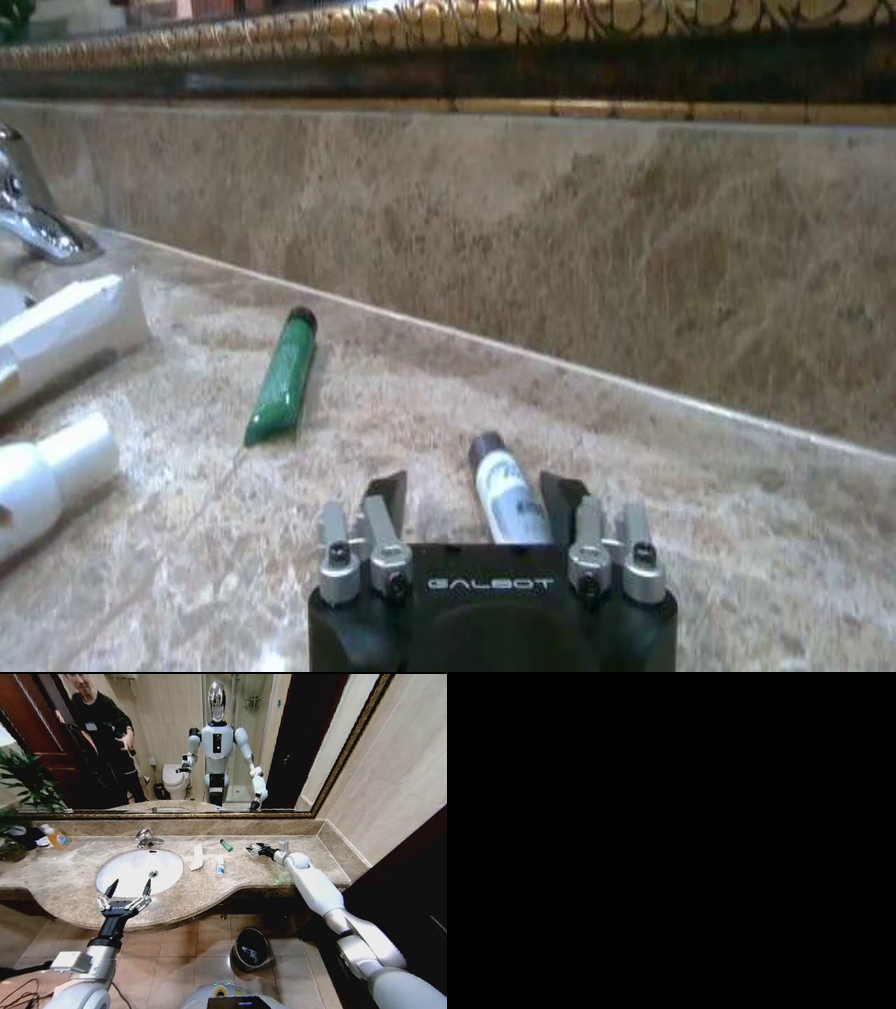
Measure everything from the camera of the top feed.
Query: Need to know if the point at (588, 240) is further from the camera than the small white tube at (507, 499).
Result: yes
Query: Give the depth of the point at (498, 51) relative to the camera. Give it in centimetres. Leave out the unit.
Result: 27.2
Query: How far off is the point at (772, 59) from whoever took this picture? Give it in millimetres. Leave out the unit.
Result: 216
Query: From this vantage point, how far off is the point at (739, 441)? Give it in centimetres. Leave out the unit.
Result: 26.2
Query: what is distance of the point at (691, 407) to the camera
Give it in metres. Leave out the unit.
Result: 0.286
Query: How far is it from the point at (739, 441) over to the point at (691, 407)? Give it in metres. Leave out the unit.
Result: 0.032
